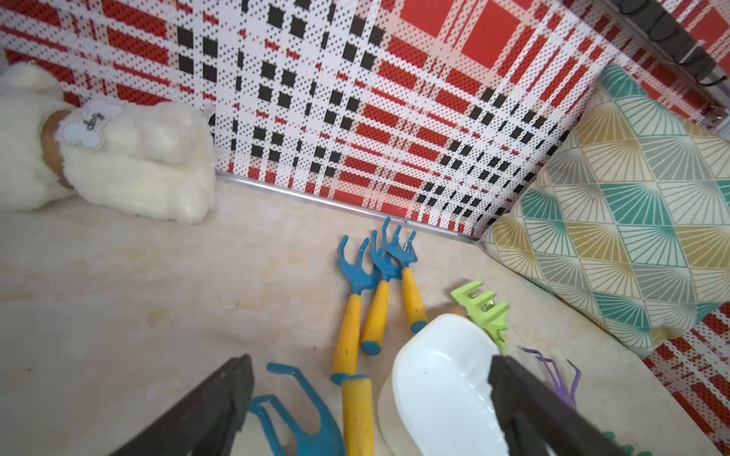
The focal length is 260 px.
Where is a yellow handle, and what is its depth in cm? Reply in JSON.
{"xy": [373, 333], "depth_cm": 31.1}
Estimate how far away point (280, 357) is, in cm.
27.1
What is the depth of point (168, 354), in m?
0.23
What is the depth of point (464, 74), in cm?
44.4
